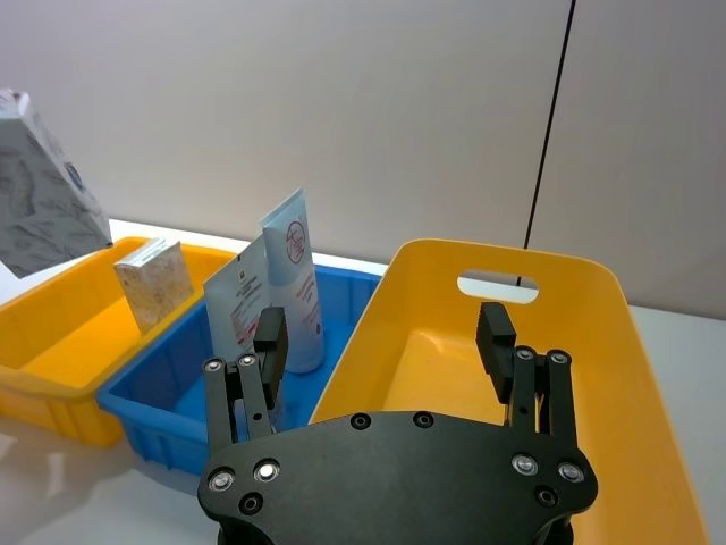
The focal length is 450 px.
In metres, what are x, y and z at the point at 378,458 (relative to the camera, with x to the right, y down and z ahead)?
(0.003, 0.047, 0.111)

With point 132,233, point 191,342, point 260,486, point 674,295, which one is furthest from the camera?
point 132,233

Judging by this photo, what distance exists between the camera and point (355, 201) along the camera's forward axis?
23.59 inches

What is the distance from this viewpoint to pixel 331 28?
1.597 ft

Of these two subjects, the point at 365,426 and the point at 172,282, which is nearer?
the point at 365,426

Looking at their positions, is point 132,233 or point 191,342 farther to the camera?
point 132,233

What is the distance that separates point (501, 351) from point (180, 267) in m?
0.385

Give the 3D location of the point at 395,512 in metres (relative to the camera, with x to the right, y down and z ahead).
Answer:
(0.007, 0.056, 0.102)

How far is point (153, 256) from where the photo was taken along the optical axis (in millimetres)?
420

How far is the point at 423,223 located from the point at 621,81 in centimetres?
26.2

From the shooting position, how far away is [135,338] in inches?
19.65

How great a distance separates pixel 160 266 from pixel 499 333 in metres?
0.367

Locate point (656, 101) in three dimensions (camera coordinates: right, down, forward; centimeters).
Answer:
(28.0, -16.2, 42.5)

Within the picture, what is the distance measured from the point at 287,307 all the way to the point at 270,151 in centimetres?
29.2

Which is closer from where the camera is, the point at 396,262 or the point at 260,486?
the point at 260,486

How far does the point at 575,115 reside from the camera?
1.490ft

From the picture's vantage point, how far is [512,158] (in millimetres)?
499

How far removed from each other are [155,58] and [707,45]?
2.011 ft

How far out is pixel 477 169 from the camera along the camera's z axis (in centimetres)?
52.0

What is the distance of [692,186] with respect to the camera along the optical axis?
0.455 metres

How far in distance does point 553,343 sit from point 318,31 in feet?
1.351

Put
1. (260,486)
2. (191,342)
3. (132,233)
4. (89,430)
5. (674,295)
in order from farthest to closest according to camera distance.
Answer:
(132,233) > (674,295) > (191,342) > (89,430) > (260,486)

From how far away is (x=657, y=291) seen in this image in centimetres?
53.1
